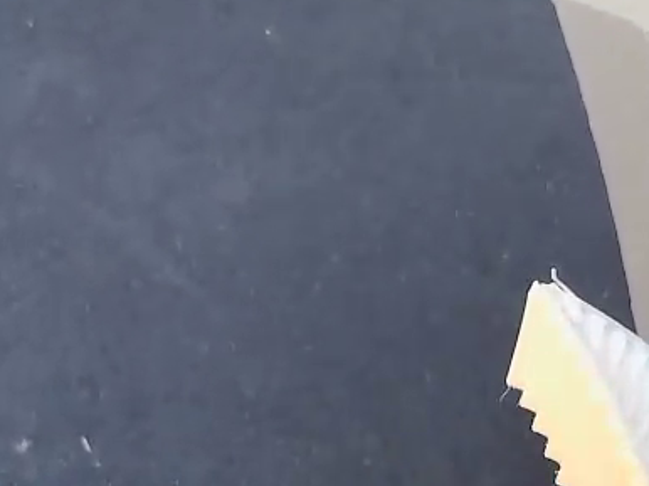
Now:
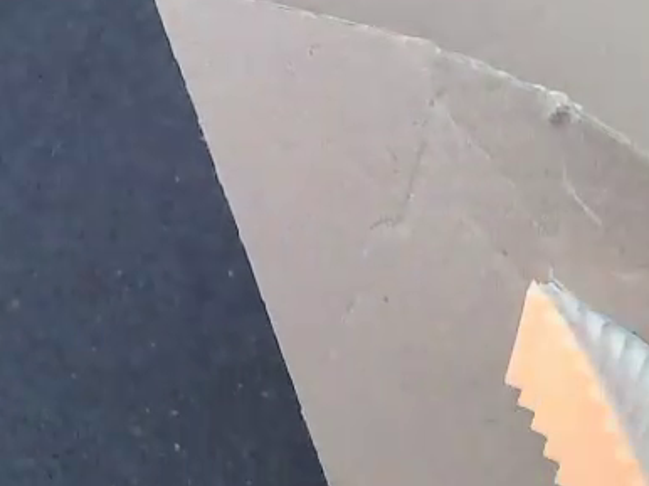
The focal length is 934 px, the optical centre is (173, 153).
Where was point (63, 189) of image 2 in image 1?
[377, 169]
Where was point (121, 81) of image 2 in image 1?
[423, 89]
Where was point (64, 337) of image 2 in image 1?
[374, 292]
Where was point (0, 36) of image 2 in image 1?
[323, 35]
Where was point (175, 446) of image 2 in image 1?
[455, 393]
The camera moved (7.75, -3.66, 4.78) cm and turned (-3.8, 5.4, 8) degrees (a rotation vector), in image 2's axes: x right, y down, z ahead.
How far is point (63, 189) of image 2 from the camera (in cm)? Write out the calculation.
Same point in image 1: (377, 169)
Lens distortion: small
Without the rotation = (377, 169) rotated by (3.8, -5.4, -8) degrees = (283, 85)
Parallax in x = 283 - 63 = 220 px
Pixels from centre = 283 - 173 = 110 px
Depth = (focal length · move right - pixels from centre · move ahead) / parallax = (934 · 7.75 - 110 · 4.78) / 220 = (7238.5 - 525.8) / 220 = 6712.7 / 220 = 30.5 cm
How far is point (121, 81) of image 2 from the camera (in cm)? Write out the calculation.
Same point in image 1: (423, 89)
Lens distortion: too large to triangulate
Depth ≈ 31.9 cm
